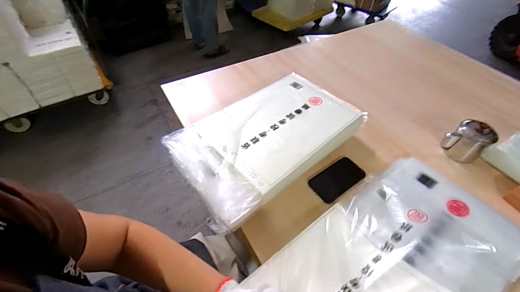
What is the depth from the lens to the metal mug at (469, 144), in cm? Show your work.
Edge pixels: (448, 156), (488, 124)
Physical size parallel to the image plane ~ 14.3 cm
Size in the image = sqrt((488 - 448)**2 + (156 - 124)**2) = 51 px
Focal length ~ 250 px
Depth = focal length * physical size / size in the image = 250 * 14.3 / 51 = 70.1 cm
